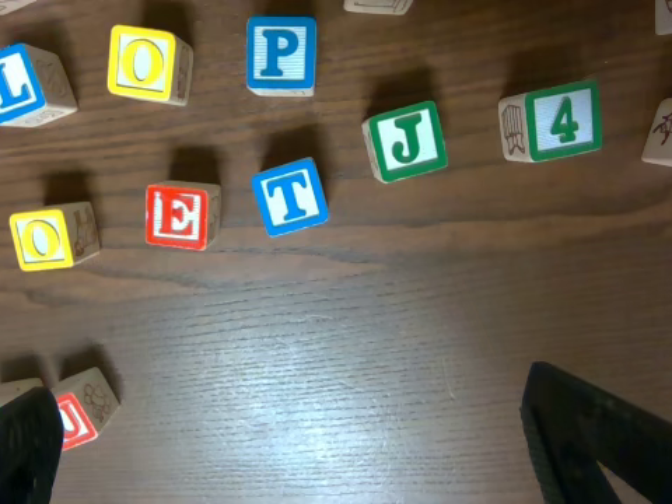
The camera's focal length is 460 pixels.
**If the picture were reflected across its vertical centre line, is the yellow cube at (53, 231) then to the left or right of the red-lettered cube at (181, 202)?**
right

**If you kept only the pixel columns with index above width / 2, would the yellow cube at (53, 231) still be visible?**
no

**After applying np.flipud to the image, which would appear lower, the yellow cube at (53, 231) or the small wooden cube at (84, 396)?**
the yellow cube

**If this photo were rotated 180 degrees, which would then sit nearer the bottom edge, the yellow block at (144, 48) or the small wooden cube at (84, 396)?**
the yellow block

